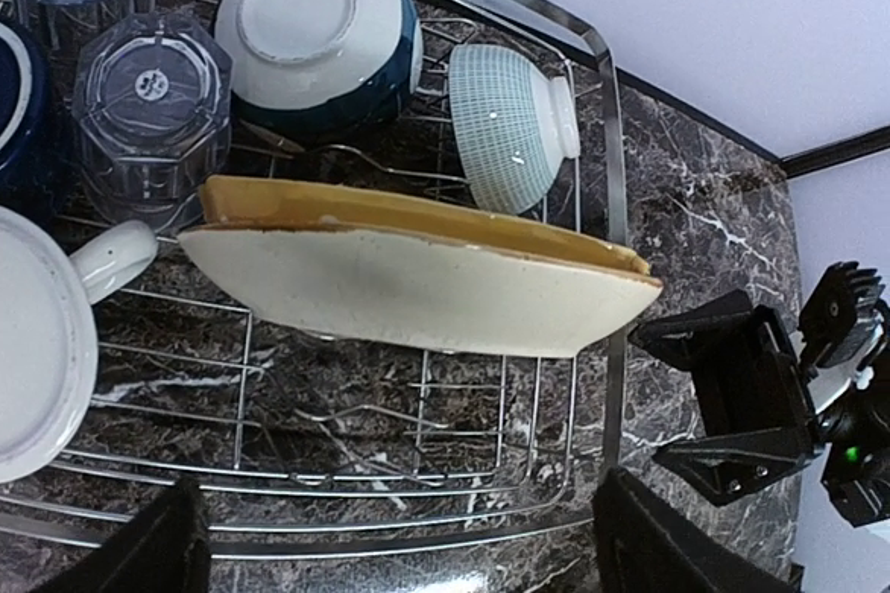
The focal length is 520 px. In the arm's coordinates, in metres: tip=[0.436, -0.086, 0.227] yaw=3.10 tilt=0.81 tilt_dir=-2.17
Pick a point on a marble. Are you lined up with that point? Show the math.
Marble: at (233, 394)
Going straight down, the gripper lands at: (218, 409)
Error right in the image ≈ 0.009 m
Error up in the image ≈ 0.008 m
Image right, in the arm's axes = (cos(yaw), sin(yaw)) = (cos(3.10), sin(3.10)) = (-0.999, 0.042)
Image up, in the arm's axes = (-sin(yaw), cos(yaw)) = (-0.042, -0.999)
Move = error right × image right + error up × image up = 0.009 × (-0.999, 0.042) + 0.008 × (-0.042, -0.999) = (-0.009, -0.008) m
New position = tip + move = (0.436, -0.086) + (-0.009, -0.008) = (0.427, -0.094) m
Distance to move = √((-0.009)² + (-0.008)²) = 0.012 m
Lined up (within 0.02 m)? 0.012 < 0.02, so yes
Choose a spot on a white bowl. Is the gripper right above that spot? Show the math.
White bowl: at (514, 114)
Going straight down, the gripper lands at: (218, 409)
Error right in the image ≈ 0.121 m
Error up in the image ≈ 0.152 m
Image right, in the arm's axes = (cos(yaw), sin(yaw)) = (cos(3.10), sin(3.10)) = (-0.999, 0.042)
Image up, in the arm's axes = (-sin(yaw), cos(yaw)) = (-0.042, -0.999)
Move = error right × image right + error up × image up = 0.121 × (-0.999, 0.042) + 0.152 × (-0.042, -0.999) = (-0.127, -0.147) m
New position = tip + move = (0.436, -0.086) + (-0.127, -0.147) = (0.309, -0.233) m
Distance to move = √((-0.127)² + (-0.147)²) = 0.194 m
Lined up (within 0.02 m)? 0.194 ≥ 0.02, so no
